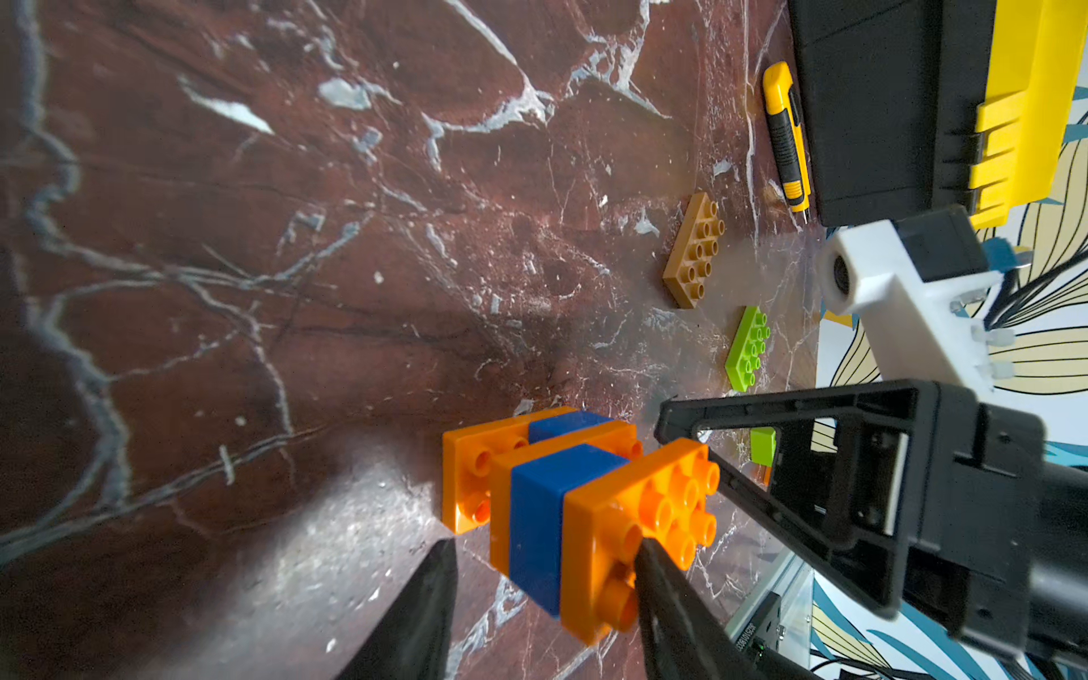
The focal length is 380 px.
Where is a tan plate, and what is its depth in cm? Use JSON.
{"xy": [695, 250], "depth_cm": 23.1}
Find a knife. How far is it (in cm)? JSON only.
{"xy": [786, 135], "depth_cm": 33.7}
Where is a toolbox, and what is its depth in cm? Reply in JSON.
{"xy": [883, 106], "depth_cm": 36.5}
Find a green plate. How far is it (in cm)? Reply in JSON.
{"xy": [748, 347], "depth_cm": 30.9}
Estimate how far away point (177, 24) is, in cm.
8.3
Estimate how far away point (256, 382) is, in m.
0.097
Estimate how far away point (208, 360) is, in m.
0.090
